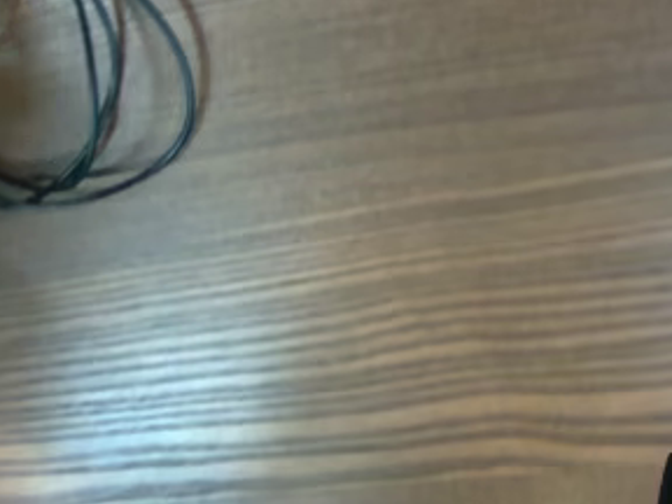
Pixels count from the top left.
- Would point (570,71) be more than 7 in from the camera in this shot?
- yes
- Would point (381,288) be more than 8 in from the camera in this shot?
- yes
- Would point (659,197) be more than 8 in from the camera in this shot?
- yes
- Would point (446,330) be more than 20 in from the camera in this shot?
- no
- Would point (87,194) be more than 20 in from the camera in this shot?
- no
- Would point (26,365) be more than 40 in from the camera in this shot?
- no
